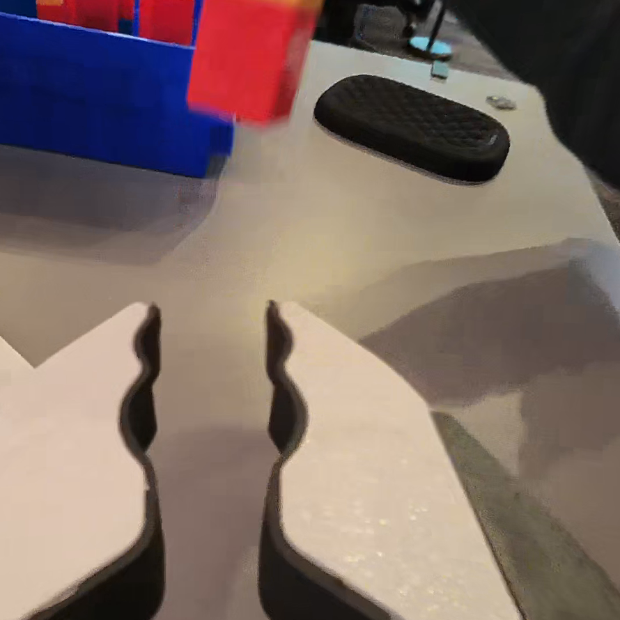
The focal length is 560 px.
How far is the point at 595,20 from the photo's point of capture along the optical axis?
35.8cm

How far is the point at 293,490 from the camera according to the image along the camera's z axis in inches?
3.04

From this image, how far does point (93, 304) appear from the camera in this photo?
0.329 metres

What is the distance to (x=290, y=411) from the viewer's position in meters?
0.096

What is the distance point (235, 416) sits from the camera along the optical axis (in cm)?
29.7

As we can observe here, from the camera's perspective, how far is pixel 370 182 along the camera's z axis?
513mm

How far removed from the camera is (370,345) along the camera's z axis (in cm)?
36.5

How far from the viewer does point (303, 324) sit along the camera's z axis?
0.384 ft

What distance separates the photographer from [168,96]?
1.319 feet
